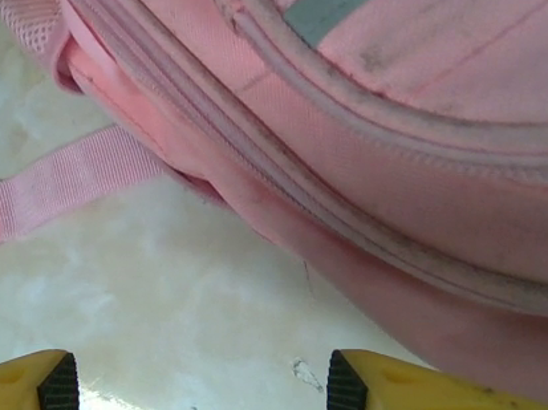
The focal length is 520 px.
### Under 0.2 meters from my fingertips to the pink strap @ (108,161)? True or false?
true

